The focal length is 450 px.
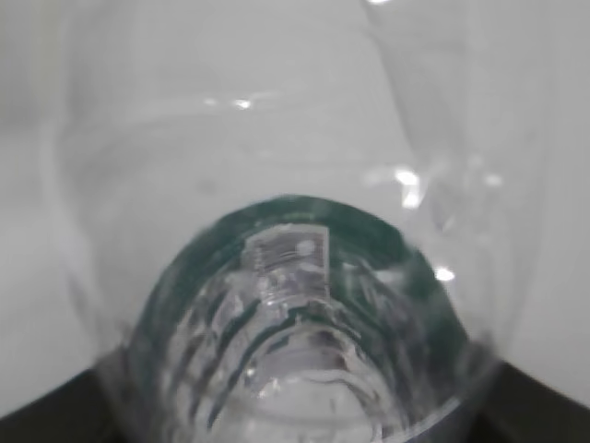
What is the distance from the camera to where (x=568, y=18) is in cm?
36.7

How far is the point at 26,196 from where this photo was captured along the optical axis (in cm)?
24.5

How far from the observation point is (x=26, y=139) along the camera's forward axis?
0.25 metres

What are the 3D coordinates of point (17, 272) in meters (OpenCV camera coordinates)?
(-0.145, 0.035, 0.236)

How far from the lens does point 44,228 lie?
24.9cm

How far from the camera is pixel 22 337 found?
0.23m

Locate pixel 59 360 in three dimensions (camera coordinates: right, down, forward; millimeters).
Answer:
(-127, 83, 244)

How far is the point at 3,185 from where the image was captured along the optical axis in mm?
237

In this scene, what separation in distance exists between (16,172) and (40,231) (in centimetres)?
3.4

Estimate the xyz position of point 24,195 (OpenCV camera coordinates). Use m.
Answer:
(-0.146, -0.005, 0.244)

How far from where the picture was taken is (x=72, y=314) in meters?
0.25

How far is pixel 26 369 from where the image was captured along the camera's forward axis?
0.23 m

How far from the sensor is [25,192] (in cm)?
24.5
